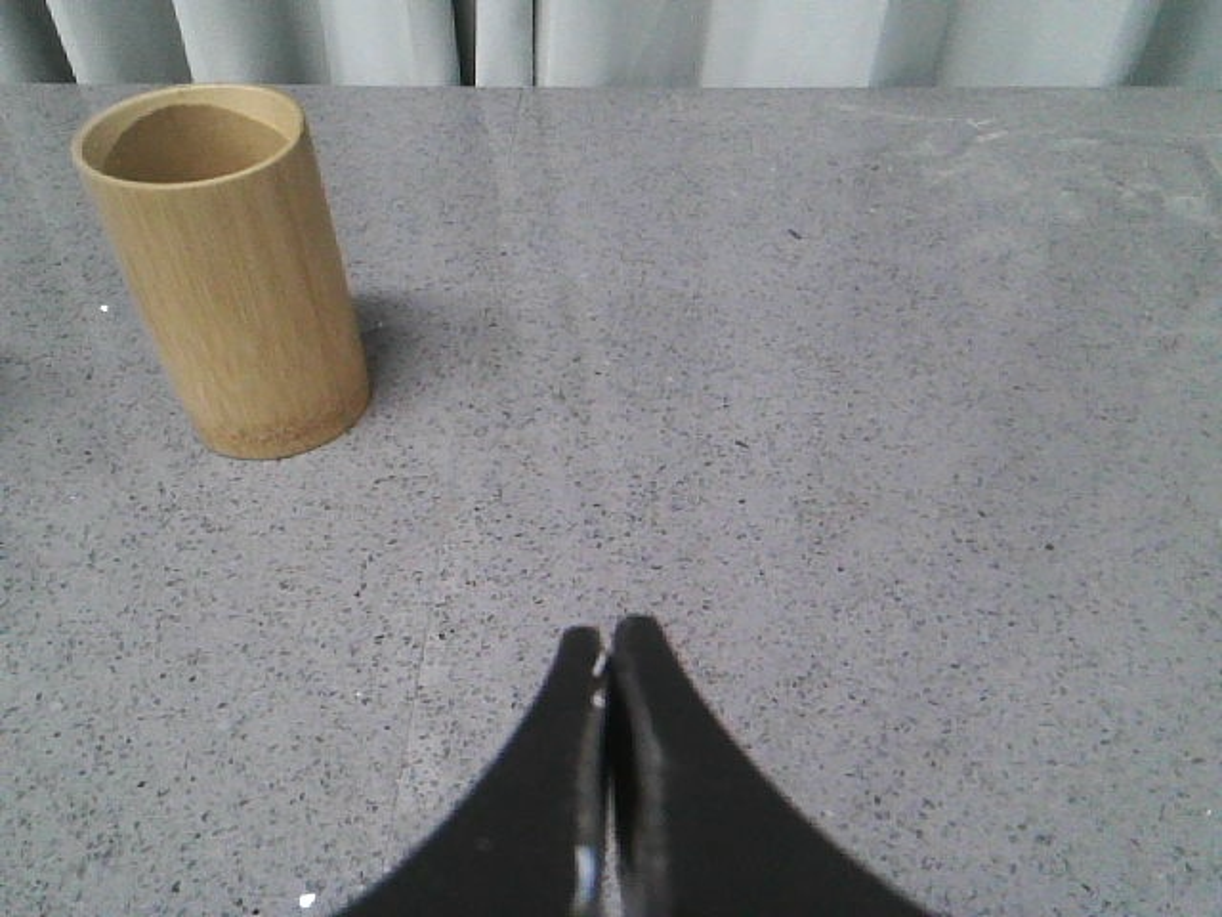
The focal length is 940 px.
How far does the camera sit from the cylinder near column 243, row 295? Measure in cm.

Roughly 34.0 centimetres.

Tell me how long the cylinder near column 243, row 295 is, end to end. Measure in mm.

Roughly 148 millimetres.

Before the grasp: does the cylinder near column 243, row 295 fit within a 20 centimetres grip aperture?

Yes.

